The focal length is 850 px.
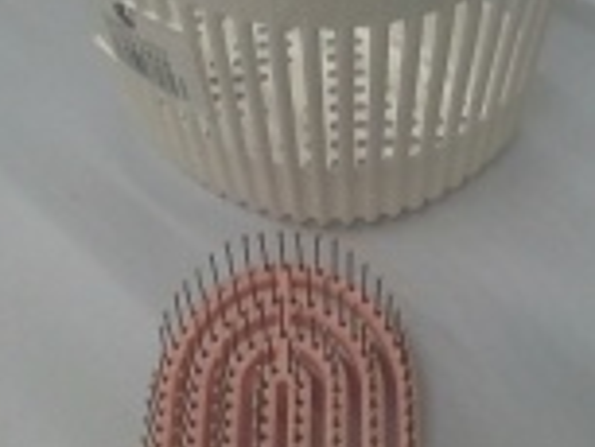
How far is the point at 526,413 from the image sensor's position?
0.226 m

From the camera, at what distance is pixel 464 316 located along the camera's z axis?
0.246 meters

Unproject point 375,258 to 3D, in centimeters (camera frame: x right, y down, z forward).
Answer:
(2.4, 1.1, 26.1)

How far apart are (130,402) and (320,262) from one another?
0.235 feet

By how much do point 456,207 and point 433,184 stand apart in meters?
0.016

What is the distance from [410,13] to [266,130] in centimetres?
5.5

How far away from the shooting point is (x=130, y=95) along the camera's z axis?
268 millimetres

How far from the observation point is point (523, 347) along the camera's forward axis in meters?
0.238

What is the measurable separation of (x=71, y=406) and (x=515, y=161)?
160 millimetres

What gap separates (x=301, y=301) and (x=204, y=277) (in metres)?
0.041

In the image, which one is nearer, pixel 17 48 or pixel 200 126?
pixel 200 126

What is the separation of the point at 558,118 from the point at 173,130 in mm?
130

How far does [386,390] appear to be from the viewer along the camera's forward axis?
22.5 cm

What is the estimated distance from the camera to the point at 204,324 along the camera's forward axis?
23.4cm

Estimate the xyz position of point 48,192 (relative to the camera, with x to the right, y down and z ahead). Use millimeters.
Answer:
(-84, -10, 287)

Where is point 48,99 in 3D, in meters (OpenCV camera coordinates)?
(-0.091, -0.045, 0.315)

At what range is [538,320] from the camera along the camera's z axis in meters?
0.243

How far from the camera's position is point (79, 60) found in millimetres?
327

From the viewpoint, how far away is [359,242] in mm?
265
